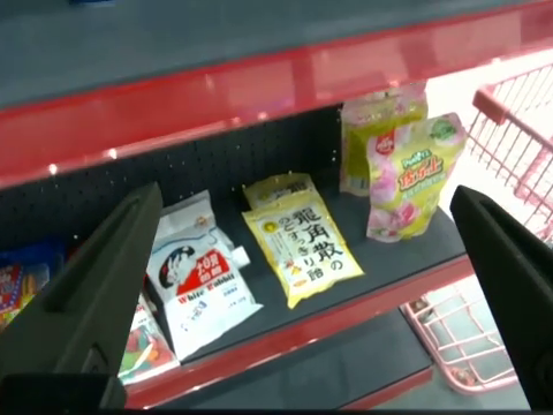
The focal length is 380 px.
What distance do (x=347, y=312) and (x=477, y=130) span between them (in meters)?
0.372

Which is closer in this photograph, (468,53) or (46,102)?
(46,102)

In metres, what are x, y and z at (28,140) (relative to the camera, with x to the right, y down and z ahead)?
(-0.142, -0.038, 0.217)

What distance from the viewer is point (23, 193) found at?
0.558m

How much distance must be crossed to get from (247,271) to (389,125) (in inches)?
13.12

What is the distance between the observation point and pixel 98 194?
1.995ft

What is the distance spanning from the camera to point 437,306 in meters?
1.014

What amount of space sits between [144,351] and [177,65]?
408mm

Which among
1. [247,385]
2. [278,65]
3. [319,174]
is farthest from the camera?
[247,385]

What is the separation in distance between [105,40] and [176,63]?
0.060 m

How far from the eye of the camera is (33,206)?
57.8cm

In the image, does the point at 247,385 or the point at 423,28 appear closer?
the point at 423,28

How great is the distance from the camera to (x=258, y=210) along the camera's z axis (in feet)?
2.155

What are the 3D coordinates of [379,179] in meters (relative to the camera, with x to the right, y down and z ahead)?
(0.150, -0.040, 0.549)

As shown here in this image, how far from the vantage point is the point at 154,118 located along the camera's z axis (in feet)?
0.764

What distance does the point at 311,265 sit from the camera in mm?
581

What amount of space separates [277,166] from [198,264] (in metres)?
0.252

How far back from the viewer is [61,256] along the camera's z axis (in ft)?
2.023

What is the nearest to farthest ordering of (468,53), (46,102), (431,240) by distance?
1. (46,102)
2. (468,53)
3. (431,240)

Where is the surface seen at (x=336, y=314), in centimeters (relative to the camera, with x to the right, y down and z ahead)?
(9.1, 16.1, 56.5)

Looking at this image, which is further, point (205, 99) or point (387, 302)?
point (387, 302)

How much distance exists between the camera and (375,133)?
61.8 centimetres

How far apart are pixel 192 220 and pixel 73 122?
1.304 feet
